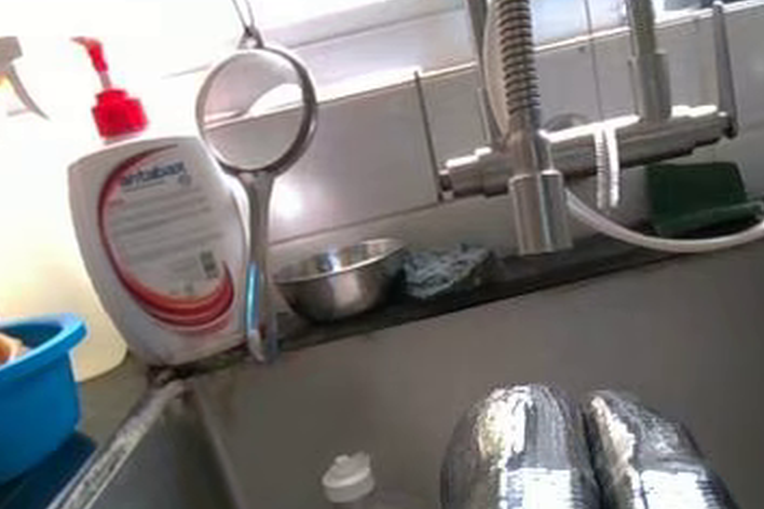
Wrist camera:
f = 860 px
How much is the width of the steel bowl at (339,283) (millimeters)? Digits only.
76

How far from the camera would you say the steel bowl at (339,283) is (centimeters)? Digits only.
52.2

